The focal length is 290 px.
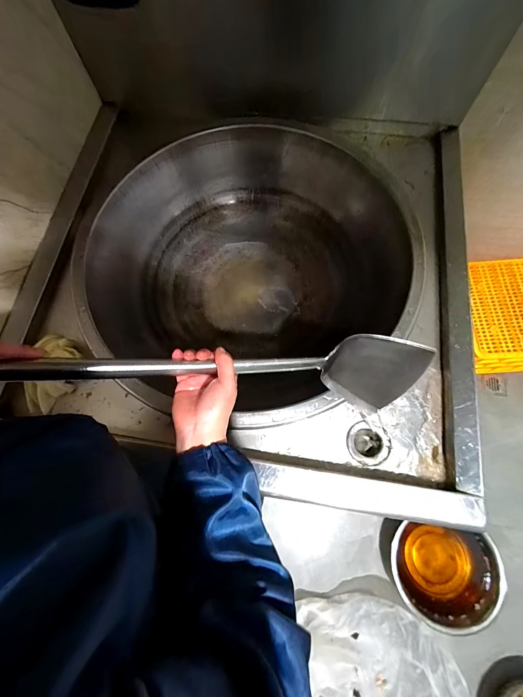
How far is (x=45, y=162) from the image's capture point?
0.65 meters

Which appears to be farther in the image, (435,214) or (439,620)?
(439,620)

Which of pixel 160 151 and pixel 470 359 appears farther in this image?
pixel 160 151

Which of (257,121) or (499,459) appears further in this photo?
(499,459)

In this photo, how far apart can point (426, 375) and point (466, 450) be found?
0.15m

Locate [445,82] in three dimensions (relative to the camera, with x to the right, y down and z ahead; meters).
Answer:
(0.417, -0.605, 0.648)

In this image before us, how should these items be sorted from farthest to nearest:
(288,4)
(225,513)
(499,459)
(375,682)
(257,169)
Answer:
(499,459), (375,682), (257,169), (288,4), (225,513)

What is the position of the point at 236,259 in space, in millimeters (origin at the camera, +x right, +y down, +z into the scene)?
(-76, -267, 856)

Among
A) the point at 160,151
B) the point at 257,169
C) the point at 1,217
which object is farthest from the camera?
the point at 257,169

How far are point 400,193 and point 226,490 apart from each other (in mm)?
750

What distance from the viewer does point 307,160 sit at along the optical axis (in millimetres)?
729

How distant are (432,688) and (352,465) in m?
0.86

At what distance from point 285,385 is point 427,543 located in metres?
0.98

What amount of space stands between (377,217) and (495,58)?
0.36m

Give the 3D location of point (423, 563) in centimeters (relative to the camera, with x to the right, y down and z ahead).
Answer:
(60.4, 80.4, 106.6)

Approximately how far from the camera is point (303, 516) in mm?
1148

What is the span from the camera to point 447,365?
586 mm

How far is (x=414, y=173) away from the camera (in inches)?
27.67

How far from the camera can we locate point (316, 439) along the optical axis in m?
0.57

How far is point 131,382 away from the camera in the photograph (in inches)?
22.16

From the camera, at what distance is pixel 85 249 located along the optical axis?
2.153ft

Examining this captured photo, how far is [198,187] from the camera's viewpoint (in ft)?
2.55

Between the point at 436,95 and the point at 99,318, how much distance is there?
0.99m
